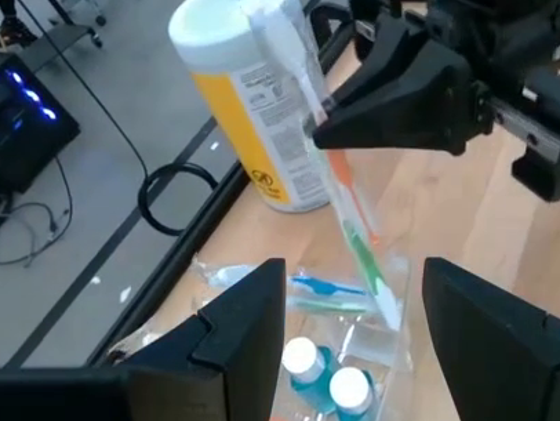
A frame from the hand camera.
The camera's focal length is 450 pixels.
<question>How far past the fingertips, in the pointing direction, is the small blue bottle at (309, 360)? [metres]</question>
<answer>About 0.125 m along the axis.</answer>
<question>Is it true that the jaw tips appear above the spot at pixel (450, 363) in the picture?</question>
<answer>Yes.</answer>
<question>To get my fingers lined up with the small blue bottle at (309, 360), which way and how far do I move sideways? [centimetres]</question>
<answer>Approximately 1.2 cm left.</answer>
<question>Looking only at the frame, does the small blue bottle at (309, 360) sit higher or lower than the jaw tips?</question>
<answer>In the frame, the small blue bottle at (309, 360) appears lower than the jaw tips.</answer>
